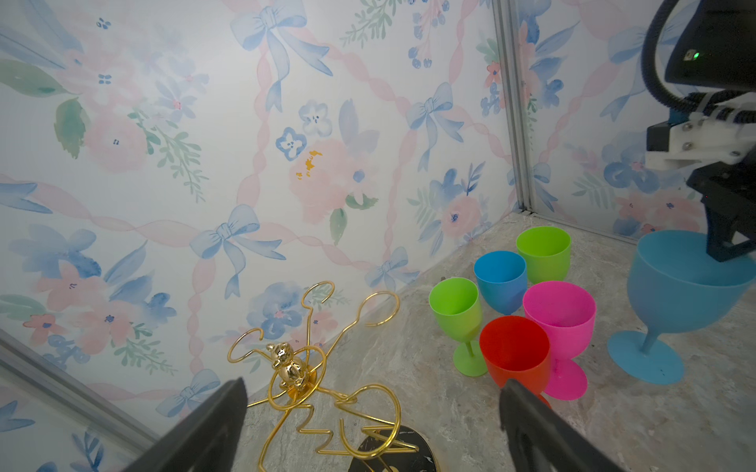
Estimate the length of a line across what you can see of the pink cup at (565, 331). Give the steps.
Physical size ≈ 18.4 cm
Edges: (553, 281), (581, 396)
Size in pixels = sqrt((581 - 553)^2 + (396 - 281)^2) = 118 px
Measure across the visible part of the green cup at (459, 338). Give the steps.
Physical size ≈ 18.5 cm
Edges: (450, 278), (466, 375)
Size in pixels = sqrt((466 - 450)^2 + (375 - 278)^2) = 98 px
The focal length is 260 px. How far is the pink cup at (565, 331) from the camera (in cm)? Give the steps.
Distance = focal length * physical size / size in pixels = 260 * 18.4 / 118 = 40.5 cm
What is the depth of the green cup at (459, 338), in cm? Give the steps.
Distance = focal length * physical size / size in pixels = 260 * 18.5 / 98 = 49.1 cm
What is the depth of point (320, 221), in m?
0.648
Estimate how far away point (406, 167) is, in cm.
69.5
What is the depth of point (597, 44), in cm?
53.6
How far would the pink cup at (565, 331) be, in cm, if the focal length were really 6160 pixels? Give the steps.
Distance = focal length * physical size / size in pixels = 6160 * 18.4 / 118 = 960.5 cm
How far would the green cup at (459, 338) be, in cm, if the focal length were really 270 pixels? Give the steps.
Distance = focal length * physical size / size in pixels = 270 * 18.5 / 98 = 51.0 cm
